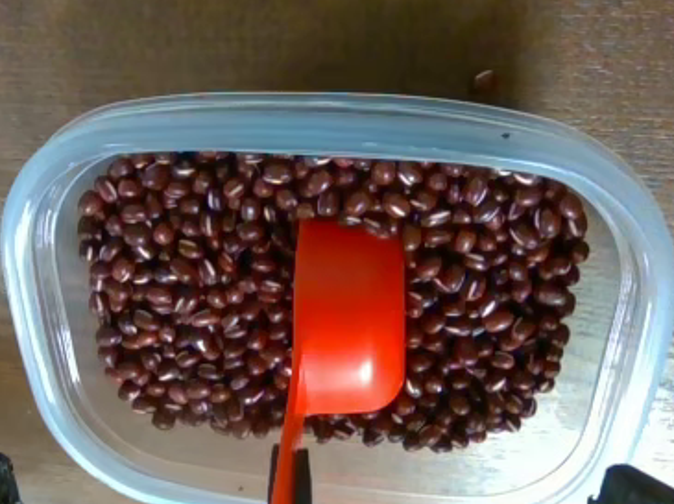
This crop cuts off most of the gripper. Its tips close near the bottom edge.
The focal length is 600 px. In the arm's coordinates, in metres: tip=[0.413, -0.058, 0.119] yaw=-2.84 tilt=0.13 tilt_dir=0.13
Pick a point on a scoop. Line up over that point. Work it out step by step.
Scoop: at (348, 276)
Going straight down, the gripper lands at: (345, 314)
Offset right in the image ≈ -0.001 m
Offset up in the image ≈ 0.008 m
Image right, in the arm's axes = (cos(yaw), sin(yaw)) = (cos(-2.84), sin(-2.84)) = (-0.955, -0.297)
Image up, in the arm's axes = (-sin(yaw), cos(yaw)) = (0.297, -0.955)
Move = offset right × image right + offset up × image up = -0.001 × (-0.955, -0.297) + 0.008 × (0.297, -0.955) = (0.003, -0.007) m
New position = tip + move = (0.413, -0.058) + (0.003, -0.007) = (0.416, -0.065) m
Distance to move = √(0.003² + (-0.007)²) = 0.008 m
Lined up before the move (within 0.02 m)? 0.008 < 0.02, so yes
